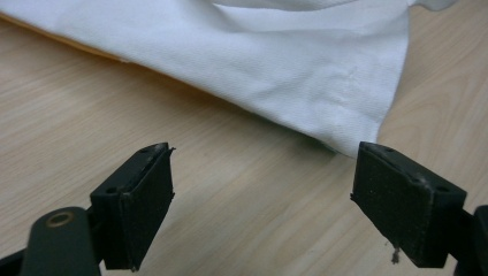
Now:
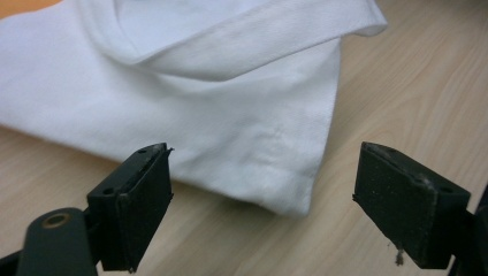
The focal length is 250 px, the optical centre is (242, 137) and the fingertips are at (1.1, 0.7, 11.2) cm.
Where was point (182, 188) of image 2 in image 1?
[251, 118]
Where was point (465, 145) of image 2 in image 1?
out of view
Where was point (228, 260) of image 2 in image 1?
[279, 198]
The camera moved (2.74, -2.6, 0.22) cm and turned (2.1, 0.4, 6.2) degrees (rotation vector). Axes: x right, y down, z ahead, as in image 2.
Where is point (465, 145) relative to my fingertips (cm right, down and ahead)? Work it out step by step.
In image 1: out of view, so can't triangulate
Estimated depth ≈ 16.9 cm
Right of the camera = (x − centre x) × depth ÷ focal length = (465 − 242) × 16.9 ÷ 250 = 15.1 cm
Down from the camera = (y − centre y) × depth ÷ focal length = (145 − 137) × 16.9 ÷ 250 = 0.5 cm
Offset = (right, down, depth) − fingertips = (15.1, 0.5, 16.9) − (1.1, 0.7, 11.2) = (14.0, -0.2, 5.7) cm
Would closing now pinch that exact spot? no
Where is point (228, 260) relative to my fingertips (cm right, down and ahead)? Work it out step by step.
In image 1: (279, 198)
Lens distortion: small
With the camera's turn undone = (279, 198) rotated by (-2.1, -0.4, -6.2) degrees = (284, 203)
Disparity in y = 203 − 260 = -57 px
Pixels from centre = 203 − 137 = 66 px
Depth = (focal length × move down − pixels from centre × move ahead) ÷ disparity = (250 × (-2.6) − 66 × 0.22) ÷ (-57) = (-650 − 14.52) ÷ (-57) = -664.52 ÷ (-57) = 11.7 cm
Right of the camera = (x − centre x) × depth ÷ focal length = (228 − 242) × 11.7 ÷ 250 = -0.7 cm
Down from the camera = (y − centre y) × depth ÷ focal length = (260 − 137) × 11.7 ÷ 250 = 5.8 cm
Offset = (right, down, depth) − fingertips = (-0.7, 5.8, 11.7) − (1.1, 0.7, 11.2) = (-1.8, 5.1, 0.5) cm
Would closing now pinch that exact spot? no
